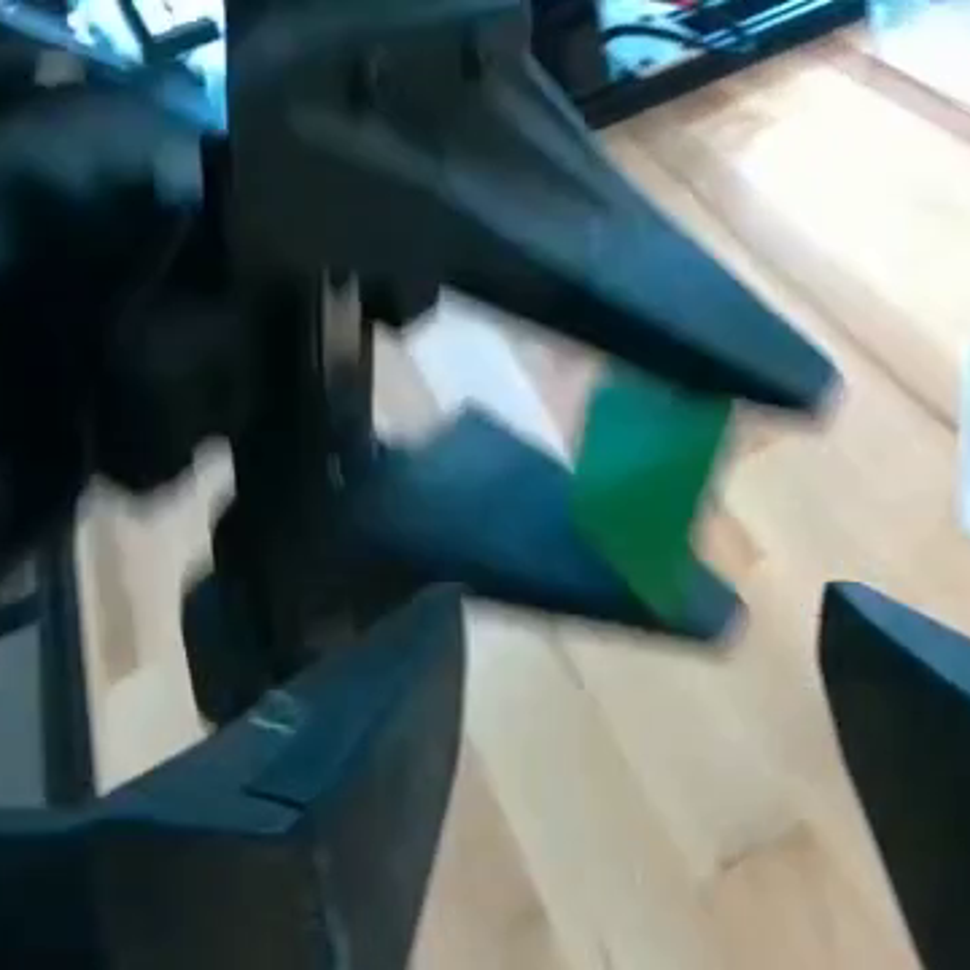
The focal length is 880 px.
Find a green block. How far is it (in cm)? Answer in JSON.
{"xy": [653, 435], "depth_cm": 12.4}
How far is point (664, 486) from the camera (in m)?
0.125
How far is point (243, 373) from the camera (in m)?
0.143
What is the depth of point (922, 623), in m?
0.093
